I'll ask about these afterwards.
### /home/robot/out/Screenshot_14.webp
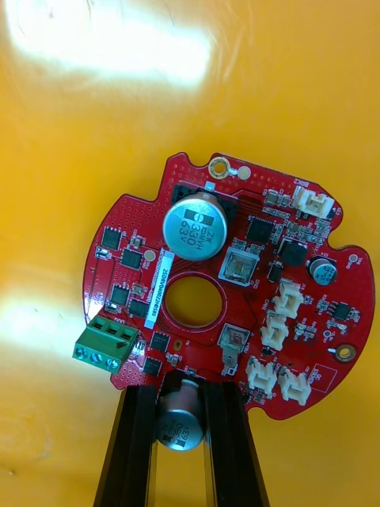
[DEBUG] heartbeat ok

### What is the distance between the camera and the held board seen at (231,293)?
9.7 cm

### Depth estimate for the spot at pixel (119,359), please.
9.2 cm

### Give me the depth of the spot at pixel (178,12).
8.4 cm

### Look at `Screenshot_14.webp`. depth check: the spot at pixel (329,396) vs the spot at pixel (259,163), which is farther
The spot at pixel (329,396)

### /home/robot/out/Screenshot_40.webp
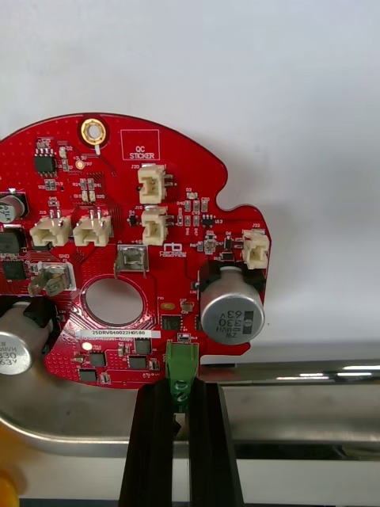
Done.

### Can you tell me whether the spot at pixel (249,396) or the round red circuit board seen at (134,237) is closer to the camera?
The round red circuit board seen at (134,237)

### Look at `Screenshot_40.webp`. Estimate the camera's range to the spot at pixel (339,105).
9.5 cm

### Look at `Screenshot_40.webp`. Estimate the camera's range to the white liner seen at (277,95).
9.5 cm

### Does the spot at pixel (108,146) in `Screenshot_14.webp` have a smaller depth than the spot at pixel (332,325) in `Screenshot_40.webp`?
Yes

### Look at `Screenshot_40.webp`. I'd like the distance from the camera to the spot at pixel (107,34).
9.0 cm

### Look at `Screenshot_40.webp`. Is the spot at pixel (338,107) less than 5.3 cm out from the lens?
No

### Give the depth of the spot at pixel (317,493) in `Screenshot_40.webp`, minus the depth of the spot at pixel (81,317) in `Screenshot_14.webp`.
6.6 cm

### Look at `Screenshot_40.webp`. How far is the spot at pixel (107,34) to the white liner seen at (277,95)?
5.4 cm

